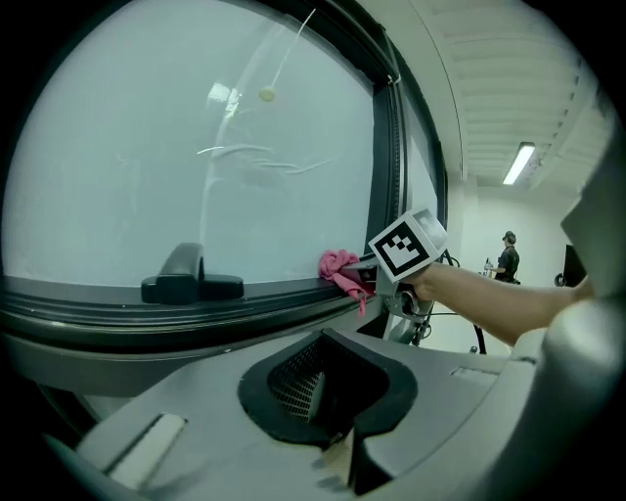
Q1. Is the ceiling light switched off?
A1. No, the ceiling light is on.

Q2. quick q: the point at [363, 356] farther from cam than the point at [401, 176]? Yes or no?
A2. no

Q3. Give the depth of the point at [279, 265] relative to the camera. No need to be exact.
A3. ~25 centimeters

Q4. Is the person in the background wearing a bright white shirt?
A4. No, a dark shirt.

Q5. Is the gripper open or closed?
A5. Closed on the bunched fabric.

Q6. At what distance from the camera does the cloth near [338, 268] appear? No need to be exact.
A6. ~29 centimeters

